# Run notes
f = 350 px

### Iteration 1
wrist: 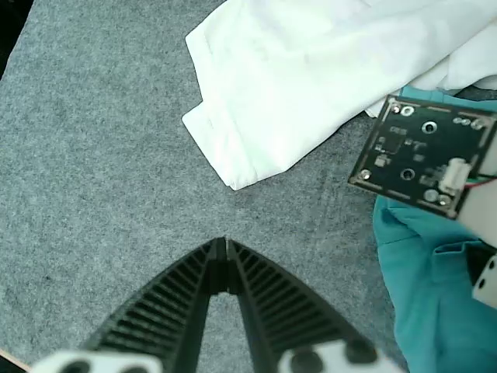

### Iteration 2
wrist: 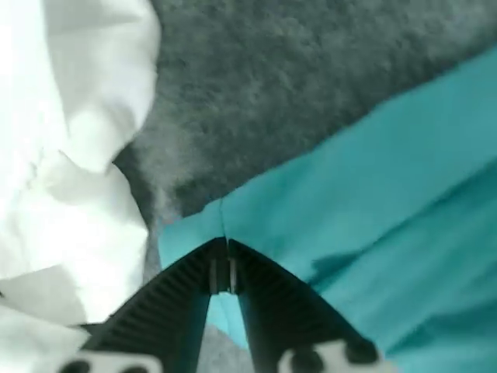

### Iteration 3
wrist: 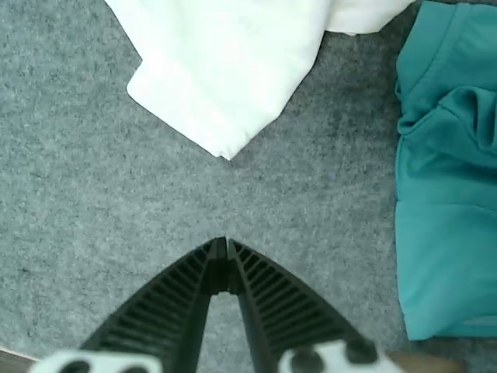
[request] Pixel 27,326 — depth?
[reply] 292 mm
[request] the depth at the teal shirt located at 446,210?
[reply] 217 mm
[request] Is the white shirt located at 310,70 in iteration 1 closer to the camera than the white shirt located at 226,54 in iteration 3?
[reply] no
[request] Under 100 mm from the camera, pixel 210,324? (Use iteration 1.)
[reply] no
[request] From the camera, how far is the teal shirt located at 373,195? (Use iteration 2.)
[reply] 129 mm
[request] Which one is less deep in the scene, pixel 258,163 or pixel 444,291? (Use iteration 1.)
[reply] pixel 444,291
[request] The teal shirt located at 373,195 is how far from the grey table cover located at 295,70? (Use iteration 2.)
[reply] 55 mm
